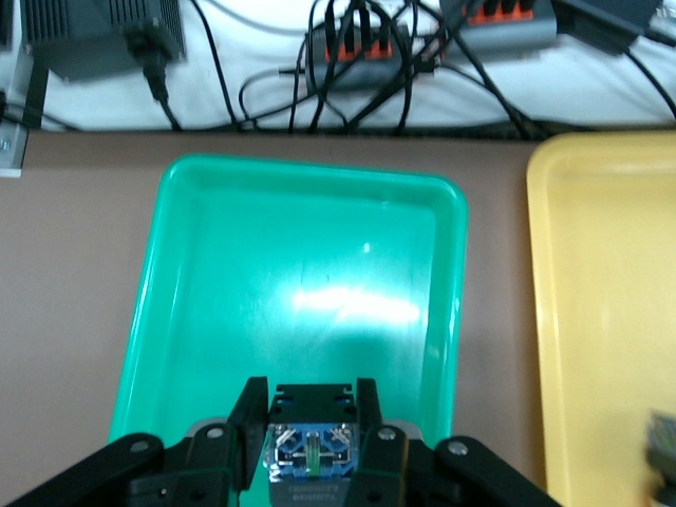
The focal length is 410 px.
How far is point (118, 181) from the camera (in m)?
0.368
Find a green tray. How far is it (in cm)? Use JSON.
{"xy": [292, 274], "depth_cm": 34.2}
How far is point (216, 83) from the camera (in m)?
0.380
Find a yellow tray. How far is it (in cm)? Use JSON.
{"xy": [602, 190], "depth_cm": 33.5}
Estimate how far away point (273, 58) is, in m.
0.379
